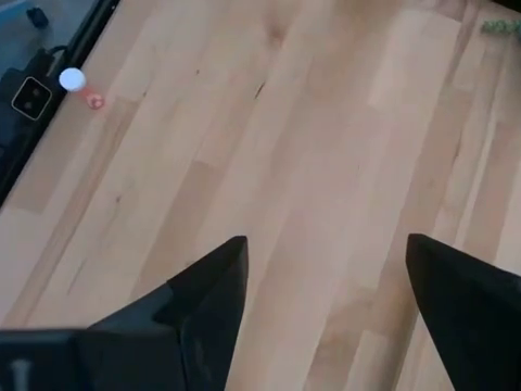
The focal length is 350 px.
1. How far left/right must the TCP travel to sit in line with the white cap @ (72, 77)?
26.7 cm to the left
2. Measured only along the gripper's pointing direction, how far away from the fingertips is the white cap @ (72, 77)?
Approximately 32.8 cm
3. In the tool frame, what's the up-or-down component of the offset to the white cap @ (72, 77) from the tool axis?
3.9 cm up
